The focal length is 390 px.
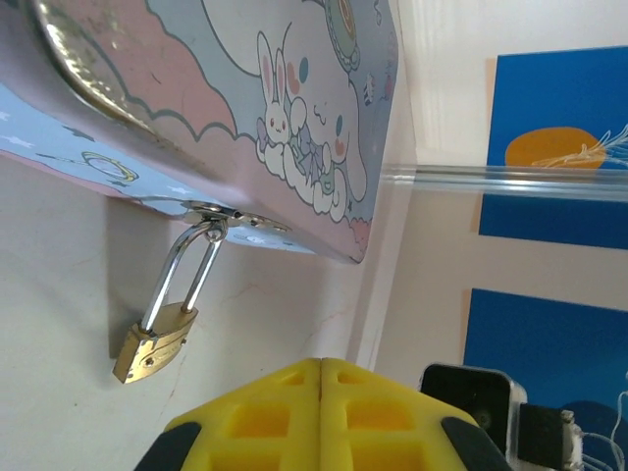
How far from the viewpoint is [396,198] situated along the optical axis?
0.617 meters

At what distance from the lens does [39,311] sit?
0.123 meters

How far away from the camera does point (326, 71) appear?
13.2 centimetres

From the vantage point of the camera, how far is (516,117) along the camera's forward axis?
2.156ft

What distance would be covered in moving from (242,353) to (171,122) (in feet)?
0.643

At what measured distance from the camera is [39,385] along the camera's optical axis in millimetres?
126

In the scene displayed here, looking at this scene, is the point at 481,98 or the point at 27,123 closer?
the point at 27,123

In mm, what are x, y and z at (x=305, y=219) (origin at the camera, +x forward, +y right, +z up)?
(129, -3, 5)

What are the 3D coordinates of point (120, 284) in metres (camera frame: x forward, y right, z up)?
(0.151, -0.077, -0.020)

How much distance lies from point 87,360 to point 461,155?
76.3cm

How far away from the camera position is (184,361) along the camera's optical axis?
19.1 cm

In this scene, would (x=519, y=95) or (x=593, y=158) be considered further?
(x=593, y=158)

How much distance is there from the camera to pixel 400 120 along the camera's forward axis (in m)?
0.580

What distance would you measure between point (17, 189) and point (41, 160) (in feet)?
0.047

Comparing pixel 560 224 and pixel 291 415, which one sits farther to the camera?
pixel 560 224

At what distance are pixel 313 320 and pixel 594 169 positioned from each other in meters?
0.670

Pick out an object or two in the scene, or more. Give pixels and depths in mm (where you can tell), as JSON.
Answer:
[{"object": "metal hasp", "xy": [224, 215], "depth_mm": 128}, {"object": "silver shackle", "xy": [183, 269]}]

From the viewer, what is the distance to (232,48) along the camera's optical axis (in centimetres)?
8.4
